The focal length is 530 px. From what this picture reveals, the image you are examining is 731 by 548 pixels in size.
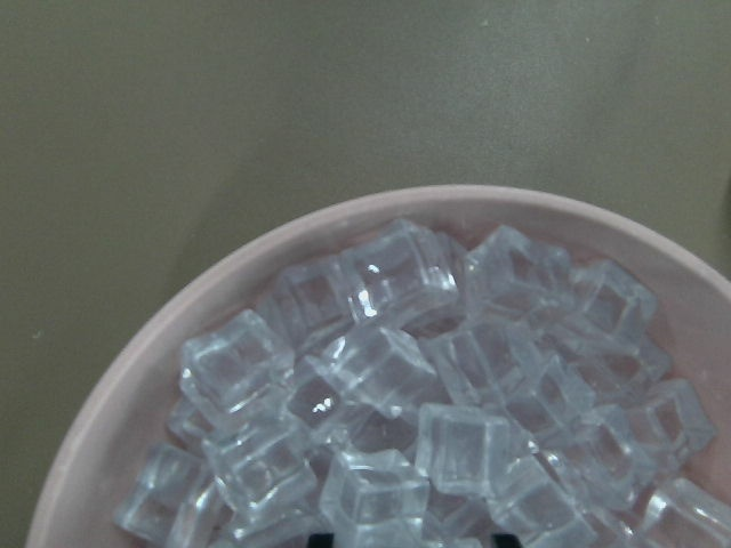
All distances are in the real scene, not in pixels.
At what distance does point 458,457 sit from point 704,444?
80 millimetres

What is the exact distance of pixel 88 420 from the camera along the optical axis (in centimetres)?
15.8

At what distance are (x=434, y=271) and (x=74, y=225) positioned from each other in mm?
148

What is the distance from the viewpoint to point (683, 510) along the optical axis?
0.160 metres

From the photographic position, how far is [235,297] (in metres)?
0.169

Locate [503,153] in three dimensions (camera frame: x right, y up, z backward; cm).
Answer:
(5.9, 5.1, -22.7)

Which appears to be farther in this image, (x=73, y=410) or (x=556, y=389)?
(x=73, y=410)

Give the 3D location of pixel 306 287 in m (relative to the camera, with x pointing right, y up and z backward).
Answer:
(-0.019, -0.005, -0.166)

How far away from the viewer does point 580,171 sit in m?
0.229

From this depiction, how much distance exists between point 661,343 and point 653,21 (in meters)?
0.153

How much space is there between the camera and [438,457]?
156 mm

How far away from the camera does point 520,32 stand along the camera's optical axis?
23.1 centimetres

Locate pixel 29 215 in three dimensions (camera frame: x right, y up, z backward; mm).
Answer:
(-136, 23, -212)

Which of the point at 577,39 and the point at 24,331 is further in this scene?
the point at 577,39

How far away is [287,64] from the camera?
22.2cm

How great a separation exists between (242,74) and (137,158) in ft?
0.182

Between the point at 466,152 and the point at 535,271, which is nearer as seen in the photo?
the point at 535,271

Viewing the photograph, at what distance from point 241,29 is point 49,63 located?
79 millimetres

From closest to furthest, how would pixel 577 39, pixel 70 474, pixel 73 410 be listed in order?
pixel 70 474, pixel 73 410, pixel 577 39

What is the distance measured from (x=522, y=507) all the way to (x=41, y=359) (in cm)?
18.6

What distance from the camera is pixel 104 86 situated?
21.6 cm

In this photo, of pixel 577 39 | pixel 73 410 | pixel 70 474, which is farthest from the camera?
pixel 577 39

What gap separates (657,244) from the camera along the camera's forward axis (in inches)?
8.55
